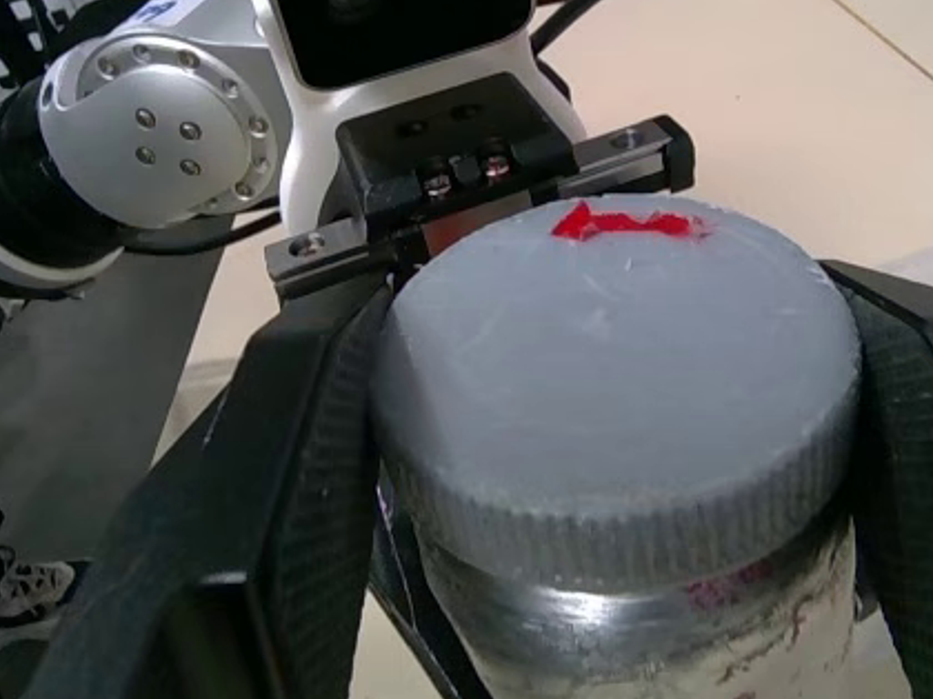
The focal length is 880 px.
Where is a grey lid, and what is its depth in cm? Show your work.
Position in the image: (614, 411)
Edges: (374, 392), (854, 392)
Size in the image = 854 − 374 = 480 px
Real size ≈ 4.4 cm
Depth = focal length × real size / size in the image = 880 × 4.4 / 480 = 8.1 cm
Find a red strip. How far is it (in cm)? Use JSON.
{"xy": [583, 223], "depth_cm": 9.7}
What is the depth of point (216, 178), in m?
0.23
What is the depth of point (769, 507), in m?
0.07
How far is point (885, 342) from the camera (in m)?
0.08
